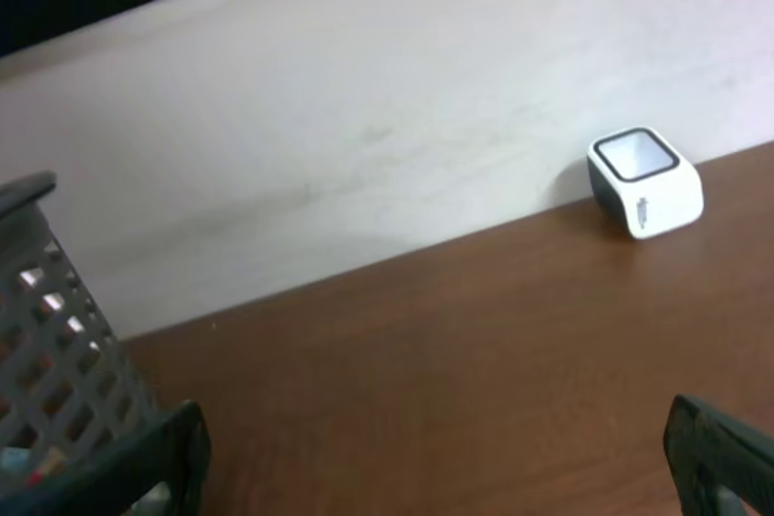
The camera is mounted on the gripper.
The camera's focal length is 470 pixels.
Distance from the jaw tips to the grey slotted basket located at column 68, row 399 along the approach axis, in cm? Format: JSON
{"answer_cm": 15.6}

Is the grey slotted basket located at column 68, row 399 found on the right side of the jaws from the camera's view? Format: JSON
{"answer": false}

